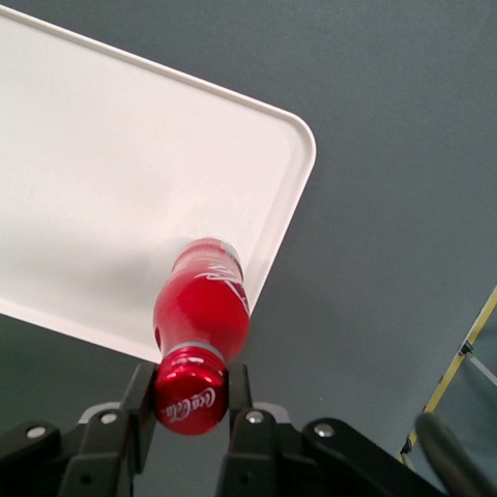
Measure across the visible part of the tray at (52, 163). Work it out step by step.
True size ≈ 26.3 cm
Opposite edges: (18, 317), (106, 46)
Size in the image = √((106 − 18)² + (317 − 46)²) = 285 px
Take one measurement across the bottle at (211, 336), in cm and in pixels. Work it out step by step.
True size ≈ 4.4 cm
Opposite edges: (155, 336), (245, 336)
Size in the image = 245 − 155 = 90 px
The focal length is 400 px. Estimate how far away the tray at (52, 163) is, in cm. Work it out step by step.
Distance from the camera = focal length × true size ÷ size in the image = 400 × 26.3 ÷ 285 = 36.9 cm
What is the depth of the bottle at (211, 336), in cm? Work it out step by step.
Distance from the camera = focal length × true size ÷ size in the image = 400 × 4.4 ÷ 90 = 19.6 cm
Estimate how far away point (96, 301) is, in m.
0.39
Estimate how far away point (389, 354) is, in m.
0.40
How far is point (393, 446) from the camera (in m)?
0.43
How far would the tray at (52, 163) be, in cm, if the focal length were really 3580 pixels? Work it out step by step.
Distance from the camera = focal length × true size ÷ size in the image = 3580 × 26.3 ÷ 285 = 330.4 cm
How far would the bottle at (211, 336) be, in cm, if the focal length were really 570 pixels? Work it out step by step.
Distance from the camera = focal length × true size ÷ size in the image = 570 × 4.4 ÷ 90 = 27.9 cm
